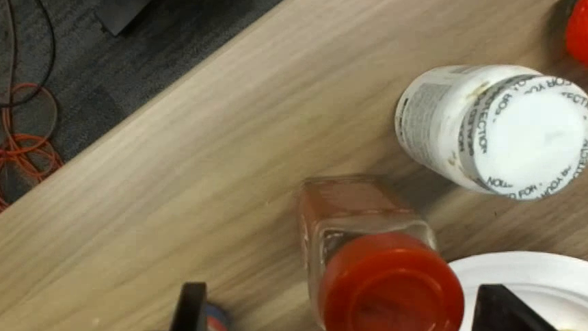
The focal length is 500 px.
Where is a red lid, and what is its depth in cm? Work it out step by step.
Pixel: (390, 293)
Opposite edges: (318, 302), (463, 302)
Span in pixels = 463 - 318 = 145 px
Real span: about 4.4 cm
Distance from the camera = focal length * real span / span in pixels = 500 * 4.4 / 145 = 15.2 cm
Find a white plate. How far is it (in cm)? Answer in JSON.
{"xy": [587, 299], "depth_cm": 25.0}
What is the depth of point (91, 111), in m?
1.299
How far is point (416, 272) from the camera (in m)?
0.150
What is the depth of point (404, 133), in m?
0.225
